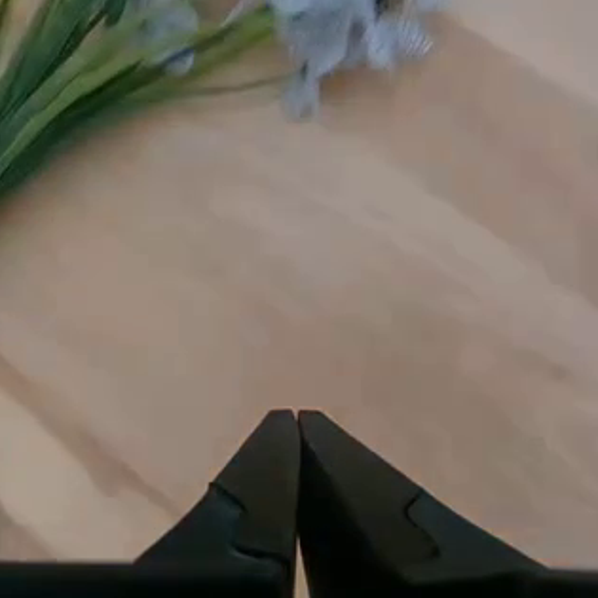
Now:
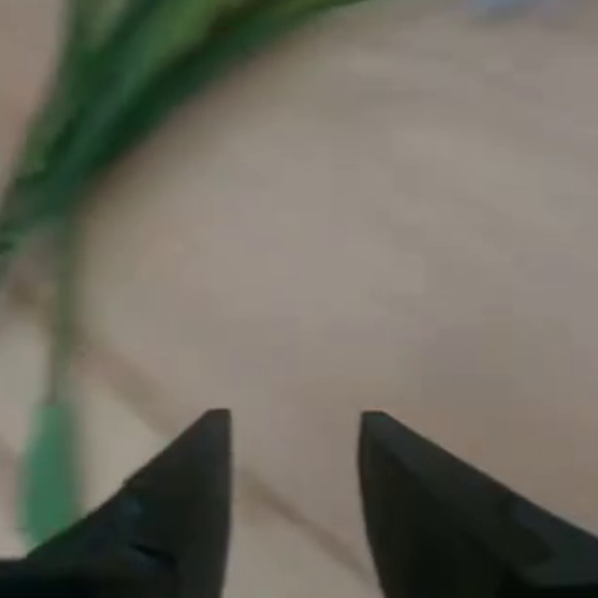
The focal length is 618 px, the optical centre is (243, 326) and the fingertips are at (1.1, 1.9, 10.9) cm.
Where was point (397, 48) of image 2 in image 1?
[228, 135]
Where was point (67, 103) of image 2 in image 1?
out of view
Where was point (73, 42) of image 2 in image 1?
out of view
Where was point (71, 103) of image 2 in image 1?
out of view
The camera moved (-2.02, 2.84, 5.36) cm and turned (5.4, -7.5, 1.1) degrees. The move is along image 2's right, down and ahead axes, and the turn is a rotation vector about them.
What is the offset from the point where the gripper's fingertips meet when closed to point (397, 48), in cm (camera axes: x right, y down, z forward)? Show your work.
In image 1: (228, 135)
Lens distortion: small
With the camera's turn undone = (228, 135) rotated by (-5.4, 7.5, -1.1) degrees = (306, 196)
Parallax in y = 196 - 48 = 148 px
Pixels from centre = 196 - 326 = -130 px
Depth = (focal length × move down - pixels from centre × move ahead) / parallax = (618 × 2.84 - (-130) × 5.36) / 148 = (1755.12 - (-696.8)) / 148 = 2451.92 / 148 = 16.6 cm
Right of the camera = (x - centre x) × depth / focal length = (397 - 243) × 16.6 / 618 = 4.1 cm
Down from the camera = (y - centre y) × depth / focal length = (48 - 326) × 16.6 / 618 = -7.5 cm
From the fingertips = (right, down, depth) - fingertips = (4.1, -7.5, 16.6) - (1.1, 1.9, 10.9) = (3.0, -9.4, 5.7) cm
Would closing now pinch that exact spot? no
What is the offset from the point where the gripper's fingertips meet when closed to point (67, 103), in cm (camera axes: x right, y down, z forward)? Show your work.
In image 1: out of view, so can't triangulate
Depth by eye ≈ 17.8 cm
Right of the camera = (x - centre x) × depth / focal length = (67 - 243) × 17.8 / 618 = -5.1 cm
Down from the camera = (y - centre y) × depth / focal length = (103 - 326) × 17.8 / 618 = -6.4 cm
From the fingertips = (right, down, depth) - fingertips = (-5.1, -6.4, 17.8) - (1.1, 1.9, 10.9) = (-6.2, -8.3, 6.9) cm
Would closing now pinch that exact spot? no
